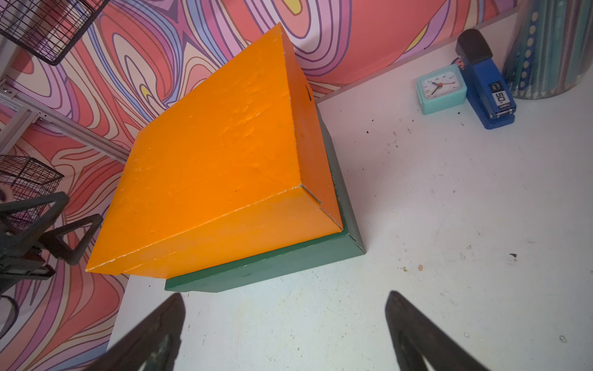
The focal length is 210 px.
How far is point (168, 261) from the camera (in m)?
0.282
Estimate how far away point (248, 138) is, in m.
0.223
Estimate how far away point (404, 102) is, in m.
0.416
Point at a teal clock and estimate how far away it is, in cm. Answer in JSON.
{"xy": [441, 88], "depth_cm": 36.0}
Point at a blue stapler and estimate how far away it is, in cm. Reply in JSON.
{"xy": [491, 99], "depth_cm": 30.5}
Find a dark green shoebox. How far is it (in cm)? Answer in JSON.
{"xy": [334, 248], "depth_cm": 28.4}
